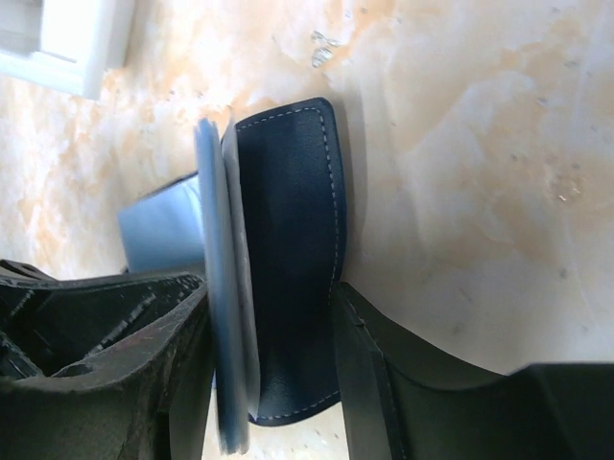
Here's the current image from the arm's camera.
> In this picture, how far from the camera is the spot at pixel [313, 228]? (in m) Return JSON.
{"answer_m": 0.146}
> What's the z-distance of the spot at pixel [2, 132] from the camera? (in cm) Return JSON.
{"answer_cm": 36.4}
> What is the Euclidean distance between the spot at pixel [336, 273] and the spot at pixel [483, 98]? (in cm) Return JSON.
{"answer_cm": 7.2}
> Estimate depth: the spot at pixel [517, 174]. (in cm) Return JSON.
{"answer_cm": 11.3}
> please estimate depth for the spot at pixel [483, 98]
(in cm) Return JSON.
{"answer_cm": 11.5}
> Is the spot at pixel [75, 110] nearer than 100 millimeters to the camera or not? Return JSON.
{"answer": false}
